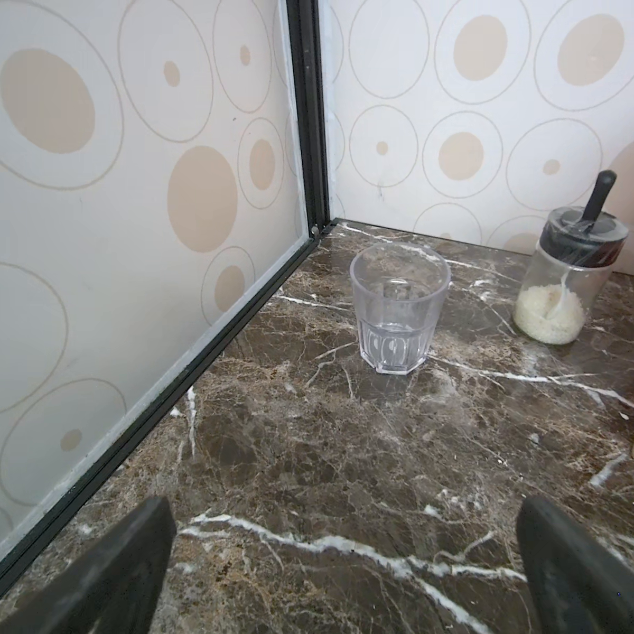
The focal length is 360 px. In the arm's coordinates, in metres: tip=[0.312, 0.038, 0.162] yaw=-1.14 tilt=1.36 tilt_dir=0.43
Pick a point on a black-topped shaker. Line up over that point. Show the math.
Black-topped shaker: at (554, 285)
Spot straight below the gripper: below the picture
Gap right in the picture ≈ 0.190 m
Gap up in the picture ≈ 0.223 m
Picture right, in the arm's axes = (cos(yaw), sin(yaw)) = (cos(-1.14), sin(-1.14)) = (0.418, -0.909)
Picture up, in the arm's axes = (-sin(yaw), cos(yaw)) = (0.909, 0.418)
Move = gap right × picture right + gap up × picture up = 0.190 × (0.418, -0.909) + 0.223 × (0.909, 0.418) = (0.282, -0.079) m
Target = tip + move = (0.312, 0.038) + (0.282, -0.079) = (0.594, -0.041) m
Distance to move = √(0.282² + (-0.079)²) = 0.293 m
Lined up before moving (within 0.02 m)? 0.293 ≥ 0.02, so no
